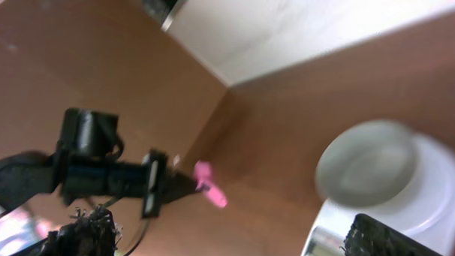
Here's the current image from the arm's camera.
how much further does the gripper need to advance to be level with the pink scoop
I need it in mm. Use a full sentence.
Along the gripper's pointing direction, the pink scoop lies ahead of the fingertips by 217mm.

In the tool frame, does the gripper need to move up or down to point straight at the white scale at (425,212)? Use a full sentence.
In gripper coordinates, pointing straight at the white scale at (425,212) requires the gripper to move down.

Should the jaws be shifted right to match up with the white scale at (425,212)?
yes

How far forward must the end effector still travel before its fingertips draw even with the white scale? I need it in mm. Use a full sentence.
The approach depth from the fingertips to the white scale is about 128mm.

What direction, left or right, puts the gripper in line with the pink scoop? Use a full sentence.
From the hand's current position, the pink scoop is to the left.

